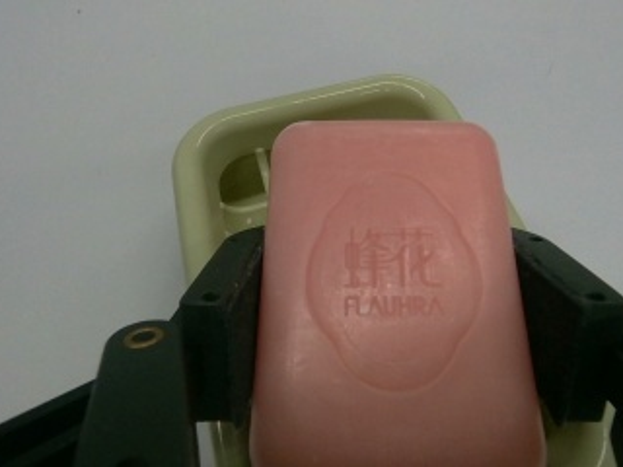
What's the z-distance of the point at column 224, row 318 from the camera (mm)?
69mm.

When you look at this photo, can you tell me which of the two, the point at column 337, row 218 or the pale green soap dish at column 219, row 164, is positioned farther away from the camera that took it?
The pale green soap dish at column 219, row 164.

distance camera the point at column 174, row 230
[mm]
149mm.

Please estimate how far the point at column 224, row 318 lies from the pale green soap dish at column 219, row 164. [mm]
69mm.

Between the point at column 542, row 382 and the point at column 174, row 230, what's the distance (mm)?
120mm.

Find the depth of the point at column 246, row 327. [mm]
77mm.

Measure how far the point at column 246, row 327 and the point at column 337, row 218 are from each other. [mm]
27mm.

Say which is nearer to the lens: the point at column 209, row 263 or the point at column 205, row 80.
The point at column 209, row 263.

